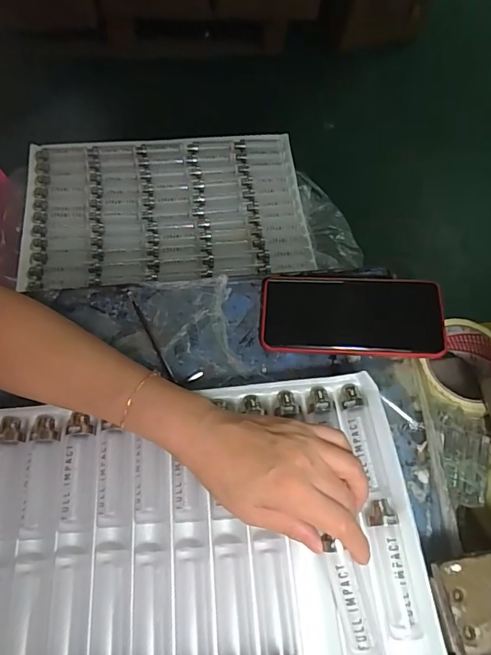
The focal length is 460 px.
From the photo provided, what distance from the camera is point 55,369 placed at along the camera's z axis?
32.3 centimetres

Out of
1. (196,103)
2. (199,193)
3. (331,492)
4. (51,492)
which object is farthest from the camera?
(196,103)

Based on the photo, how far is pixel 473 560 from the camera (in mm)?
294

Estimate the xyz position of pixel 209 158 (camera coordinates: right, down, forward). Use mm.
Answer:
(-66, -312, 842)

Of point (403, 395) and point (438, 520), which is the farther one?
point (403, 395)

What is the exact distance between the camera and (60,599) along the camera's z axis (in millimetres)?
302

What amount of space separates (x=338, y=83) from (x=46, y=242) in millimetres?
1290

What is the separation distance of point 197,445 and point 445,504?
207mm

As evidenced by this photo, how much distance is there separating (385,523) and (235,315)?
21.8 centimetres

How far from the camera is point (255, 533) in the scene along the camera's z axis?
1.069 ft

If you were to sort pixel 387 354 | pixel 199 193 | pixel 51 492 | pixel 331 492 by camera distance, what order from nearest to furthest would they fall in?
1. pixel 331 492
2. pixel 51 492
3. pixel 387 354
4. pixel 199 193

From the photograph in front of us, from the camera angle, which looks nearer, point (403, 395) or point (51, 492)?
point (51, 492)

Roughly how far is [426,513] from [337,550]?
104mm

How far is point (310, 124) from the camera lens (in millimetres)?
1705

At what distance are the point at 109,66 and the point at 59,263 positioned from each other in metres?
1.373

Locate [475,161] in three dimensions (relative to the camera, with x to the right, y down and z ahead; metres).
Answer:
(0.662, -0.479, 1.317)

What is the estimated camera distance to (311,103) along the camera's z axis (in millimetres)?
1680

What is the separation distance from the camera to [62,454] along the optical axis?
0.340m

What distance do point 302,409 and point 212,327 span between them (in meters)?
0.121

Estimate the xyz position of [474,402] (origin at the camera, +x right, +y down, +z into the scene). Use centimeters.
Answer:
(20.5, 6.7, 41.1)

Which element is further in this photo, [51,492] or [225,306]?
[225,306]

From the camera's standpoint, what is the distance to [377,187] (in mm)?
1422

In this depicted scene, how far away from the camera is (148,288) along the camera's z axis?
1.449 ft
